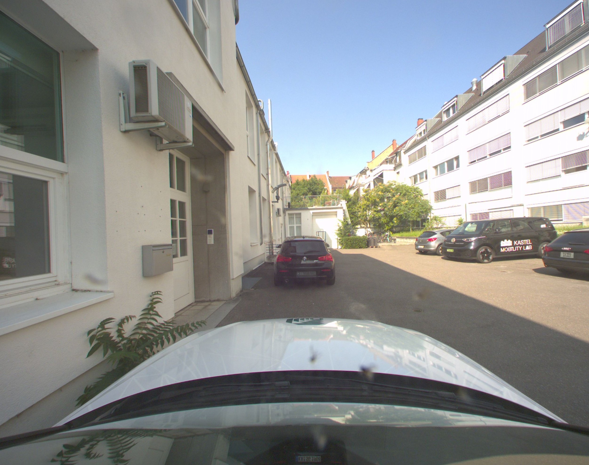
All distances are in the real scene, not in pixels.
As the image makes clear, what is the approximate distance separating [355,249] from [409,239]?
835 cm

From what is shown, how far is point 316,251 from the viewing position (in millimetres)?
6212

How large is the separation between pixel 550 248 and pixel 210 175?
9.86 m

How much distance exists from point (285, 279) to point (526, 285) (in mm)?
6112

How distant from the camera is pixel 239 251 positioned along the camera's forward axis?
5834 millimetres

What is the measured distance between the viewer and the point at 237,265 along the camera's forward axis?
569 cm

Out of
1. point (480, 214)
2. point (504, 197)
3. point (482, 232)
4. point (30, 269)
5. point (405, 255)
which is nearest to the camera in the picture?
point (30, 269)

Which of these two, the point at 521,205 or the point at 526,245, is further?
the point at 521,205

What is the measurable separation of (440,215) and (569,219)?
10.8 metres

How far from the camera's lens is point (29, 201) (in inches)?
86.0

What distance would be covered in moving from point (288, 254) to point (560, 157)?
20.4m

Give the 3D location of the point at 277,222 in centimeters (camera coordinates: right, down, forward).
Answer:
(-132, -76, 1740)

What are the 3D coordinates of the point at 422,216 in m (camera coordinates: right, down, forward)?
(16.95, -2.06, 29.58)

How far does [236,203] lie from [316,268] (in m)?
2.68

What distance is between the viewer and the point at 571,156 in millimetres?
14020

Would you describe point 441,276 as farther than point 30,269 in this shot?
Yes

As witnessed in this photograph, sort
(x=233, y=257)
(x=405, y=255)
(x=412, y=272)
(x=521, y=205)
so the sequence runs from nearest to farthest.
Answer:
(x=233, y=257) < (x=412, y=272) < (x=405, y=255) < (x=521, y=205)

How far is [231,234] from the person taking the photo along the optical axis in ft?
17.8

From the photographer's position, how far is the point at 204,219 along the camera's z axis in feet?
17.3

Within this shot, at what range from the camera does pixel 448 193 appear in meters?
24.9

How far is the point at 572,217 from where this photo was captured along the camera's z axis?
14.0 metres

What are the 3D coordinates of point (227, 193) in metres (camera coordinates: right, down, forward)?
(-1.56, -0.90, 5.35)

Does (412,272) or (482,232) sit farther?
(482,232)
